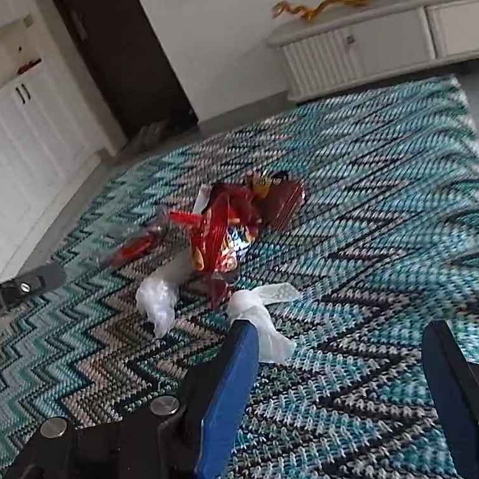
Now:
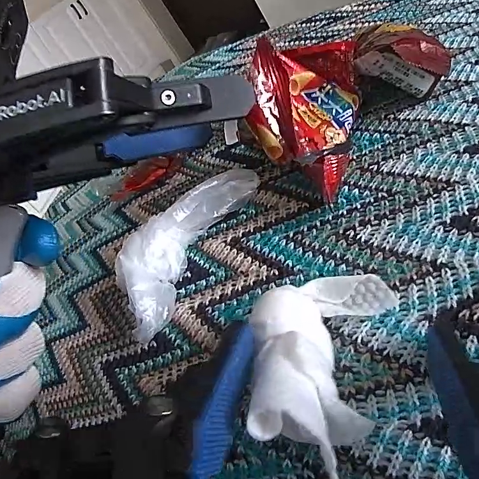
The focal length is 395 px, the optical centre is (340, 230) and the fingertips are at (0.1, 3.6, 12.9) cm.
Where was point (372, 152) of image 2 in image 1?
[275, 258]
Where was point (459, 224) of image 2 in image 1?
[325, 299]
